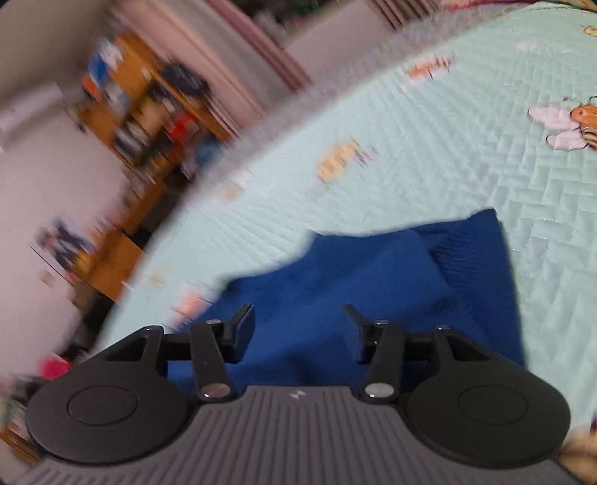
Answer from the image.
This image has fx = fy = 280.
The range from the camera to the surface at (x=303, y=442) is 1.6 in.
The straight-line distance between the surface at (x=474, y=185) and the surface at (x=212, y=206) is 28.1 in.
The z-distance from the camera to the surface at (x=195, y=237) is 26.7 in.
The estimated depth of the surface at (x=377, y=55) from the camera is 33.2 in.
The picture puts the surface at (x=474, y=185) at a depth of 7.8 in.
